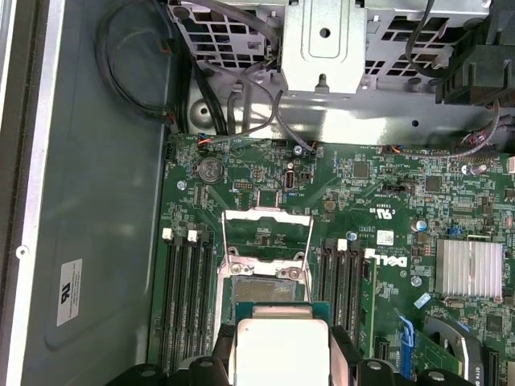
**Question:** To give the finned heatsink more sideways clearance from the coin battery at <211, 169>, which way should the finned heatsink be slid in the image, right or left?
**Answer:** Right

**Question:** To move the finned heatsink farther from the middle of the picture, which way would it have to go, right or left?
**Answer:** Right

